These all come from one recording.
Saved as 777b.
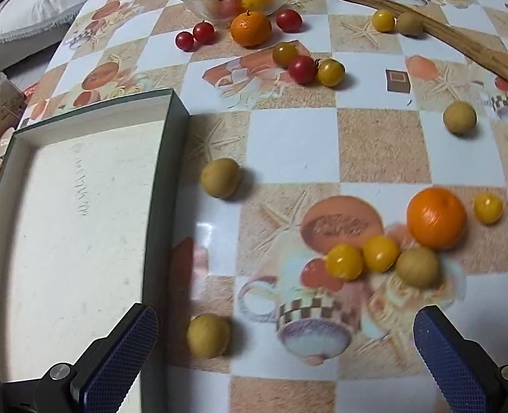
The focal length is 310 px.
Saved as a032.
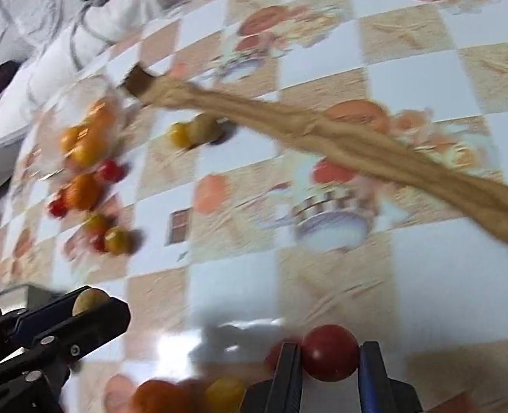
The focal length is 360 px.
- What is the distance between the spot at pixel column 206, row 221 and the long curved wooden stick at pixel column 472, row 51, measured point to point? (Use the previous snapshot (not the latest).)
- Approximately 28.2 cm
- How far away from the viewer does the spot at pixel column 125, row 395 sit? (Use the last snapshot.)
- Approximately 22.6 cm
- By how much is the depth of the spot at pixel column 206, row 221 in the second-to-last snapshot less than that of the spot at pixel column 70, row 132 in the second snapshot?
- 15.7 cm
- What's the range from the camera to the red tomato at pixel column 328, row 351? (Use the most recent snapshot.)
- Approximately 10.7 cm
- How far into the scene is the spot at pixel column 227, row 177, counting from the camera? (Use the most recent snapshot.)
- Approximately 25.1 cm
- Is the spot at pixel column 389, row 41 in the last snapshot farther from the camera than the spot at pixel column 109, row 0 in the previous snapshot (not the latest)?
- No
